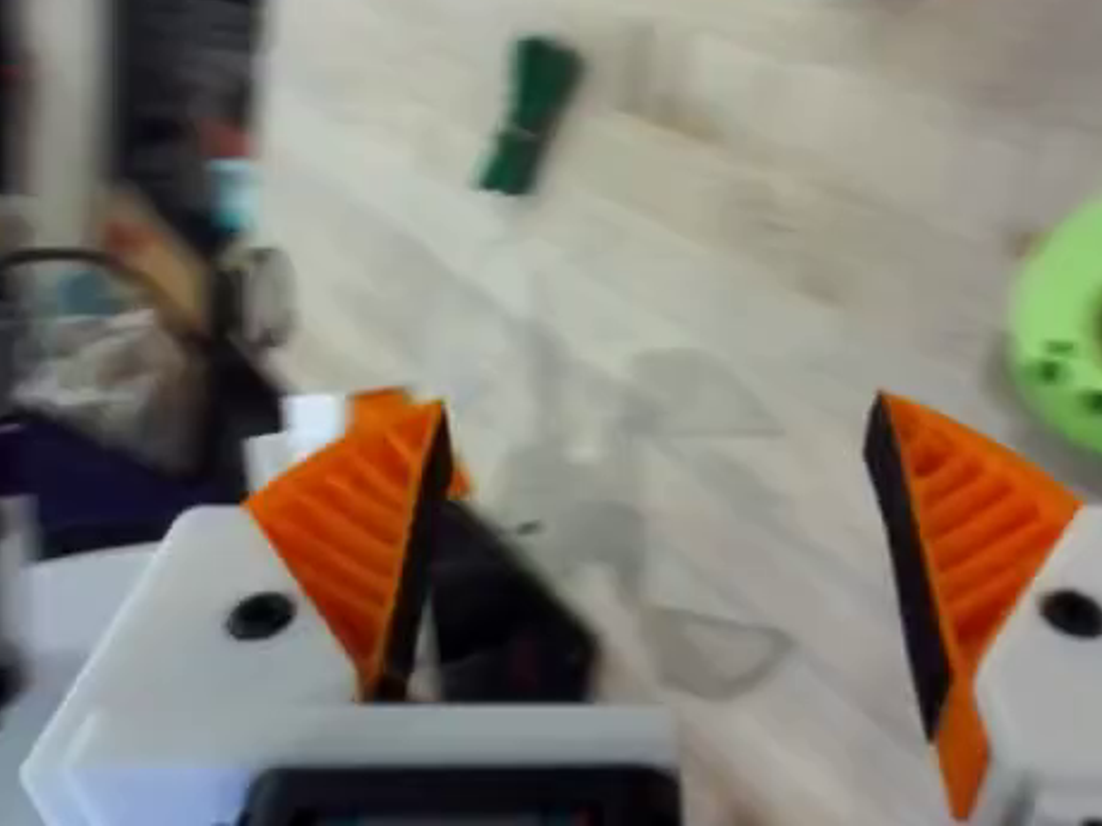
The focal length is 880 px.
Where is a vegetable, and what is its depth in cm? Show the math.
Position in the image: (523, 111)
Edges: (510, 194), (553, 42)
Span in the image = √((553 − 510)² + (194 − 42)²) = 158 px
True span ≈ 9.1 cm
Depth = focal length × true span ÷ span in the image = 880 × 9.1 ÷ 158 = 50.7 cm
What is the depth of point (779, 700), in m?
0.420
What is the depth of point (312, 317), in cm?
79.2
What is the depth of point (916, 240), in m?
0.345
